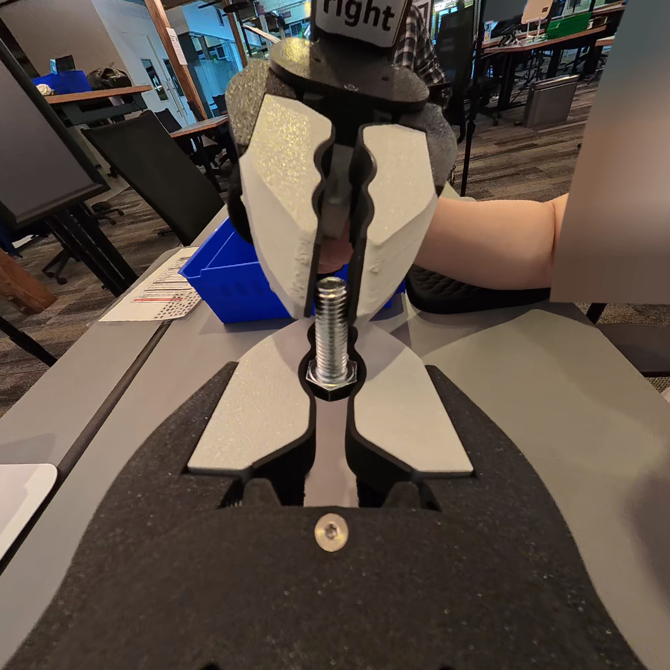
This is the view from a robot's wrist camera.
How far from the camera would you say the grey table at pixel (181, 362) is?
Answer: 40 cm from the camera.
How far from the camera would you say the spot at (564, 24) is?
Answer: 297 cm from the camera.
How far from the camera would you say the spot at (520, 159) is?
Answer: 267 cm from the camera.
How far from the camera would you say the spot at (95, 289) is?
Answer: 242 cm from the camera.
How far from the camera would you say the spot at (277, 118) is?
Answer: 10 cm from the camera.
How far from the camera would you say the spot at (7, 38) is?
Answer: 489 cm from the camera.
